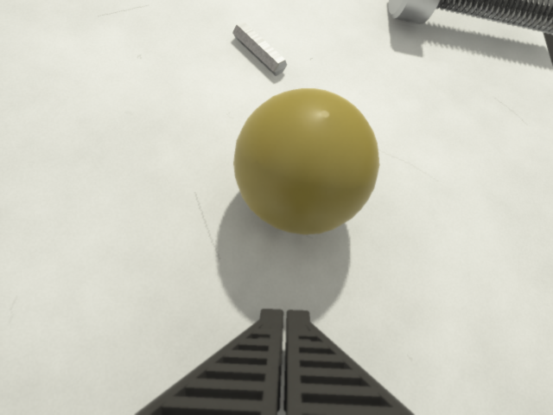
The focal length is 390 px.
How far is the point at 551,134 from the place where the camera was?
206mm

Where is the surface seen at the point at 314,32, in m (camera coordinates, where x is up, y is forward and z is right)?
(0.095, 0.214, 0.021)

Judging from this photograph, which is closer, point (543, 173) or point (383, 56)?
point (543, 173)

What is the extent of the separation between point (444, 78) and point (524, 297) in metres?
0.12

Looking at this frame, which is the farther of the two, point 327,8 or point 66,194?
point 327,8

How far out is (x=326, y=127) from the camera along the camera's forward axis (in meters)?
0.12

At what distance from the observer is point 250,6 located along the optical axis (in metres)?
0.21

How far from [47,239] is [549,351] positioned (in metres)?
0.19

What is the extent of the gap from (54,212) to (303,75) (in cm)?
12.8

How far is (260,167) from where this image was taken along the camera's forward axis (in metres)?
0.12

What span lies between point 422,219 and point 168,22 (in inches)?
6.12

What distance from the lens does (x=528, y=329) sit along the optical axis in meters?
0.15

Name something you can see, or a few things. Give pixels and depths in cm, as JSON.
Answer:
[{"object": "ball", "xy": [306, 161], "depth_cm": 11.4}]

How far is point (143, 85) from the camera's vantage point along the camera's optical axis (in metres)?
0.18

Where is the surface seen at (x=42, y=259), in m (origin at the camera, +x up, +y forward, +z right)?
(-0.018, 0.133, -0.079)

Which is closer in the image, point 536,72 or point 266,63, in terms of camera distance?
point 266,63

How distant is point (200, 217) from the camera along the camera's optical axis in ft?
0.49

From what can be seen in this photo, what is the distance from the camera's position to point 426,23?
235mm
